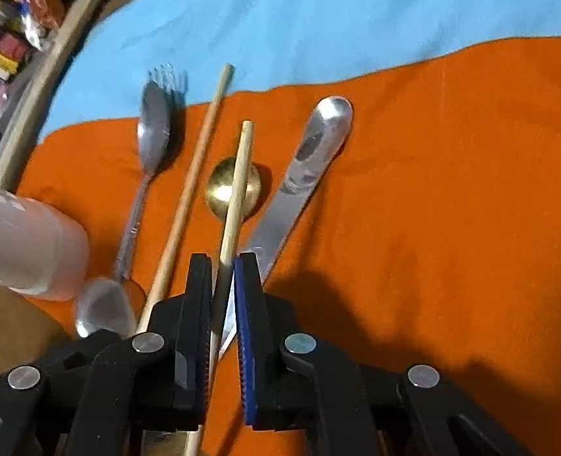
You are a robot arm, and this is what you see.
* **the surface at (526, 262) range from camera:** 9.7cm.
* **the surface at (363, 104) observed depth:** 14.6cm.
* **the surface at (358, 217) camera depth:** 13.4cm.
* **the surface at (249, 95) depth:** 18.4cm.
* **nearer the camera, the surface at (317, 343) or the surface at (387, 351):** The surface at (317, 343).
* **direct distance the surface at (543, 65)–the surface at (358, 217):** 8.4cm.
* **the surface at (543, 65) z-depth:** 10.4cm.
